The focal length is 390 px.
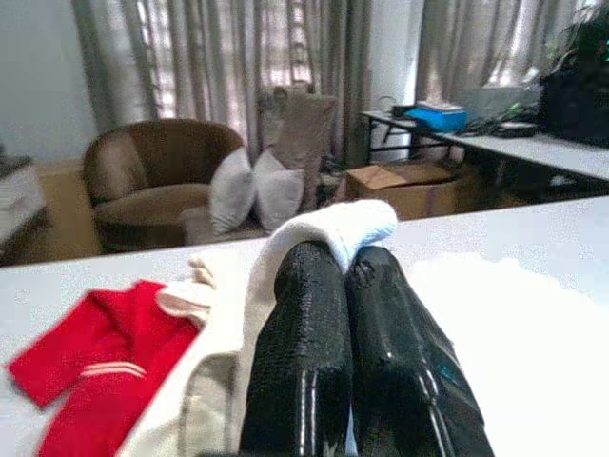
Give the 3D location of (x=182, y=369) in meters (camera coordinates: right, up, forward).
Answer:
(-0.085, -0.093, 0.259)

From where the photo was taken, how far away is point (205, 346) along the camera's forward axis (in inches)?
10.98

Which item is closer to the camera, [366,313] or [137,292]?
[366,313]

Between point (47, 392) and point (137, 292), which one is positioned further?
point (137, 292)

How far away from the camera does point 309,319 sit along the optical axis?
0.208ft

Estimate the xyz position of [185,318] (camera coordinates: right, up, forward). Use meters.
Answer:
(-0.112, -0.078, 0.348)

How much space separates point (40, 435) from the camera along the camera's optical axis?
0.299 meters

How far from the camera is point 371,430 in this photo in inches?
2.48

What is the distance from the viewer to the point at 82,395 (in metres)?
0.284

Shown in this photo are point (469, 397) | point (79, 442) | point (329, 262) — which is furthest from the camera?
point (79, 442)

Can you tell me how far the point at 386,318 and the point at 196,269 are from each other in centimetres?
36.7

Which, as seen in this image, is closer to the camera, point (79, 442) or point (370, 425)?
point (370, 425)

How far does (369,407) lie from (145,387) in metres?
0.268

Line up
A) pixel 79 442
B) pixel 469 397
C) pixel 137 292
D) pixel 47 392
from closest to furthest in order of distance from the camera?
pixel 469 397, pixel 79 442, pixel 47 392, pixel 137 292

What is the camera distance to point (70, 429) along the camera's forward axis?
262 millimetres

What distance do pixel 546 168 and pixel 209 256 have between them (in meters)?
1.026

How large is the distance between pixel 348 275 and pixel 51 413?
1.143 feet

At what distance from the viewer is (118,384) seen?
0.943ft

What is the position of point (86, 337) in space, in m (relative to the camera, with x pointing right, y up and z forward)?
(-0.216, -0.102, 0.373)

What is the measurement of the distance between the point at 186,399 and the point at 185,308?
0.139 meters

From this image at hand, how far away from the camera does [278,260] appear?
10.0 centimetres

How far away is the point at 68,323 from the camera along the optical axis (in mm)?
384

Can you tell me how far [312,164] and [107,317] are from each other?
3.317ft
